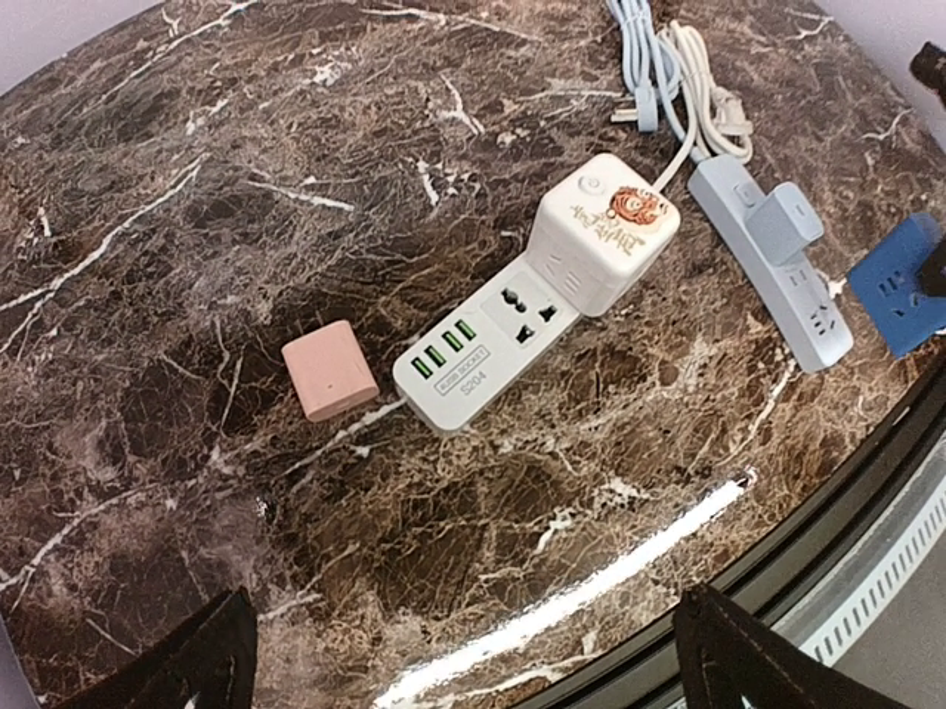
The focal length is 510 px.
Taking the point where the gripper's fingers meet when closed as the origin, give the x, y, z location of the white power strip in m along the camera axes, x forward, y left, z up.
(0.176, -0.008, 0.056)
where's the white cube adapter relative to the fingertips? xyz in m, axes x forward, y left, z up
(0.132, -0.064, 0.111)
